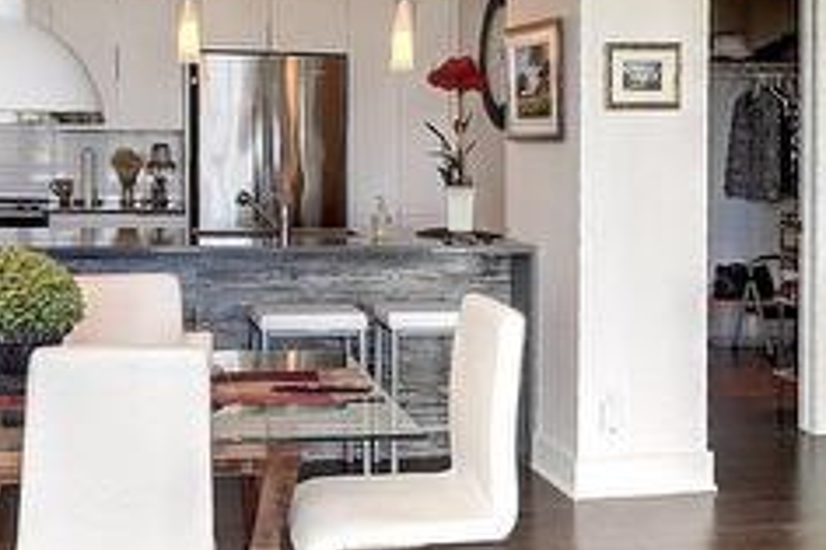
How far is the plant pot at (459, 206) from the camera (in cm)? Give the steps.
Edges: (459, 184), (459, 234)
Actual span ≈ 21.3 cm
Span in pixels = 234 − 184 = 50 px
Focal length ≈ 1270 px
Depth = focal length × actual span ÷ span in pixels = 1270 × 21.3 ÷ 50 = 541.0 cm
